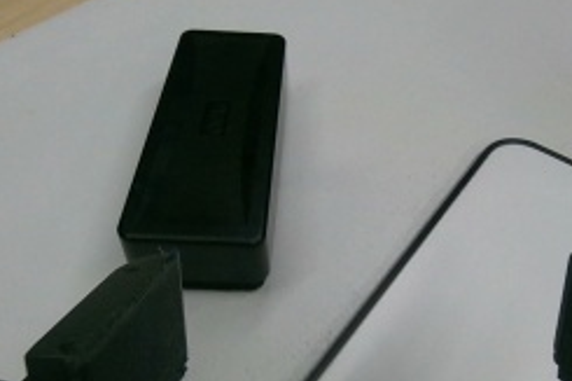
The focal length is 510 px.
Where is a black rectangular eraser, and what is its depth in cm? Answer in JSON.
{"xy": [197, 206], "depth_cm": 17.7}
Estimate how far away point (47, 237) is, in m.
0.20
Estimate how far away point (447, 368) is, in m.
0.17
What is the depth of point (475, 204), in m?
0.22
